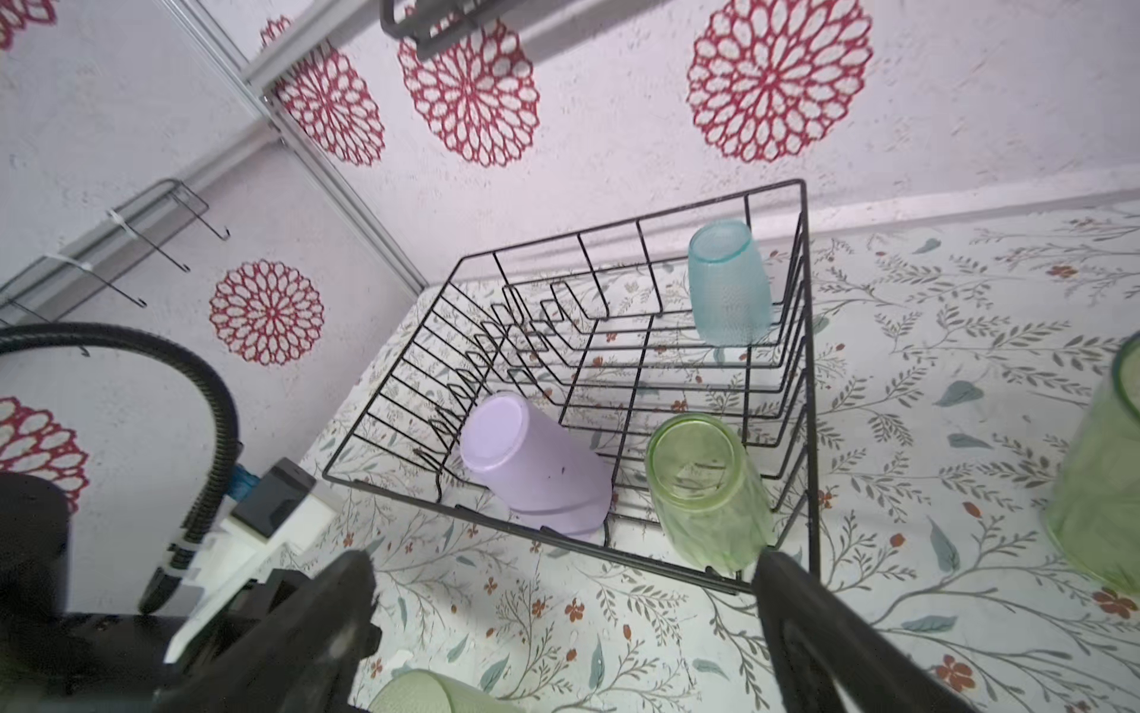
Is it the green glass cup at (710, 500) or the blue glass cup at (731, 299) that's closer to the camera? The green glass cup
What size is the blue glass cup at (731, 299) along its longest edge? 11.4 cm
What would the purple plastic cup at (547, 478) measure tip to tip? 14.4 cm
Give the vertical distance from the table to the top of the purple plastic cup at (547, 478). 15.6 cm
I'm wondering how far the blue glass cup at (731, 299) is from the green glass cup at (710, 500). 19.1 cm
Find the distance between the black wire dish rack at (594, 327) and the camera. 52.9 cm
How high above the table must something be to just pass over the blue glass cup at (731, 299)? 12.3 cm
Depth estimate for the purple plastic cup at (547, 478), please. 29.3 cm
